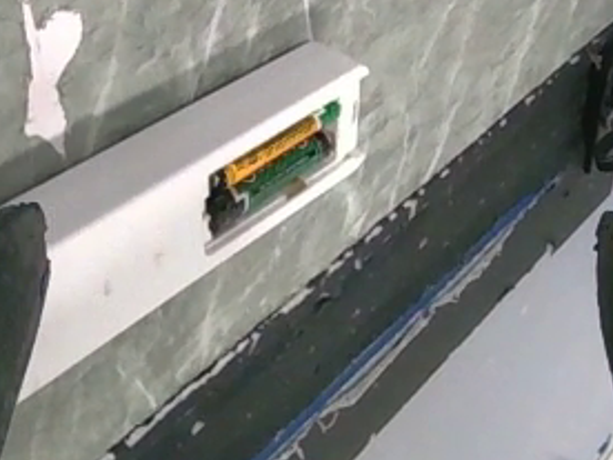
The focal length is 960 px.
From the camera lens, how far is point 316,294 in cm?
32.9

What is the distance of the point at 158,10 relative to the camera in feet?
0.70

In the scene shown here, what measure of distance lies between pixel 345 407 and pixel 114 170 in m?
0.19

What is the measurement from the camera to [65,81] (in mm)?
204

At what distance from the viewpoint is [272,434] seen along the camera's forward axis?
0.35m

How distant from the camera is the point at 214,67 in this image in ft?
0.78

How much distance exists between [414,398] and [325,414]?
8.2cm

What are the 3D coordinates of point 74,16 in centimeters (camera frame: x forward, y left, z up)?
(19.7, 4.8, 4.4)

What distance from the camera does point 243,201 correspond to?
0.24 m

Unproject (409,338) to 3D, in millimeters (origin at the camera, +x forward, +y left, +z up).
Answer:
(396, -42, -43)

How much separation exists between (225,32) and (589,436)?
2.138 ft

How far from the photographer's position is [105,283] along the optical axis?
0.21m

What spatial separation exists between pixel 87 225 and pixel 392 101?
0.14m

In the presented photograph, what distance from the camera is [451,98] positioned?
343 millimetres

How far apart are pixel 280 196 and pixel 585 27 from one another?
0.22 m

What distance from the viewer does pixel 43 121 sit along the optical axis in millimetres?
205

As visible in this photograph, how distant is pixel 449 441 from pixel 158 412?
251 millimetres

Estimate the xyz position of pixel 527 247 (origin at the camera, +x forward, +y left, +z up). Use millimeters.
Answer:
(463, -107, -8)
